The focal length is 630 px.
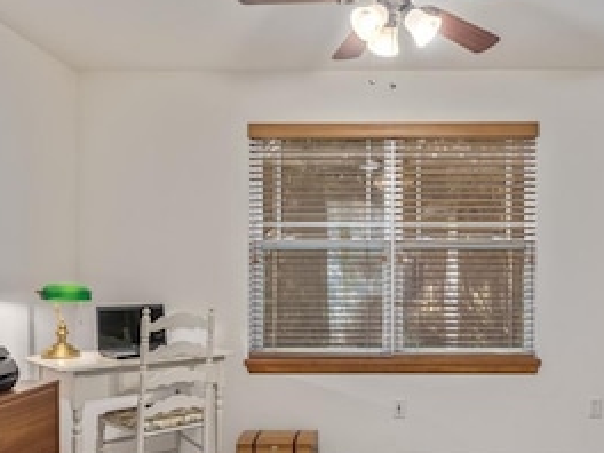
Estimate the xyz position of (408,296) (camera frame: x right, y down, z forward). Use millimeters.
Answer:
(715, 464, 4063)

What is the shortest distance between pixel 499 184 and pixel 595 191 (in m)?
0.62

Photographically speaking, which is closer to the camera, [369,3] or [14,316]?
[369,3]

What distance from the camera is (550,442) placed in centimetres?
382

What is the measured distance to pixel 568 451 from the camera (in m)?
3.80

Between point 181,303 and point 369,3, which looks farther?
point 181,303

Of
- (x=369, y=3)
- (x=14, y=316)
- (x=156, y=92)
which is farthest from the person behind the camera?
(x=156, y=92)

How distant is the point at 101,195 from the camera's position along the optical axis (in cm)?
440

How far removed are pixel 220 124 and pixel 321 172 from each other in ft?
2.37

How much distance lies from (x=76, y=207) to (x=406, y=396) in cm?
247

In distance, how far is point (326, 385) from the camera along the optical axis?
406 cm

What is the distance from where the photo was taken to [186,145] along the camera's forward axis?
4.34 m

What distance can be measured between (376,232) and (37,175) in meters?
2.03

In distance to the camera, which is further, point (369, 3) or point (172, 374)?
point (172, 374)

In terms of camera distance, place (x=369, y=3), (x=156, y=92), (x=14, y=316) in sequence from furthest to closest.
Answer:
1. (x=156, y=92)
2. (x=14, y=316)
3. (x=369, y=3)

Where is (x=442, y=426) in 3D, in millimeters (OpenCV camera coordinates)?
(924, 1302, 3929)

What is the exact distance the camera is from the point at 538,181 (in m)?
3.98

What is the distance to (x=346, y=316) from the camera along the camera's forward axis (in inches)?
162

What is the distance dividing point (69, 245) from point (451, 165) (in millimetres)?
2502

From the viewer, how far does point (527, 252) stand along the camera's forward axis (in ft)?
13.0

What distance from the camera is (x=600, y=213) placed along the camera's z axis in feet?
12.8

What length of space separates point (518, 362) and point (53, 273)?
2.93 m

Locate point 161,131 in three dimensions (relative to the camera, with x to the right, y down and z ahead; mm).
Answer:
(-872, -599, 4378)
